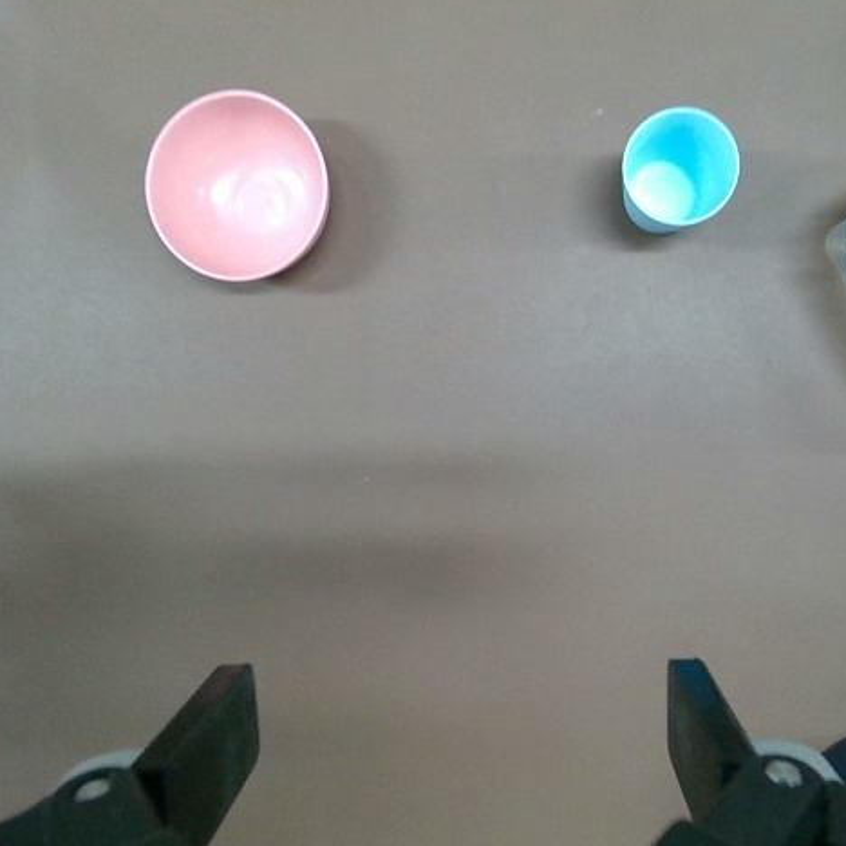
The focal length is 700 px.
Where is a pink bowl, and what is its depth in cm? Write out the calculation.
Pixel: (235, 176)
Endpoints: (236, 91), (236, 281)
Apparent size = 281 - 91 = 190 px
True size ≈ 13.5 cm
Depth = focal length * true size / apparent size = 700 * 13.5 / 190 = 49.7 cm
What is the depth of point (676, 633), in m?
0.561
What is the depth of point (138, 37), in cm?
54.9
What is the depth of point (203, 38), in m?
0.547
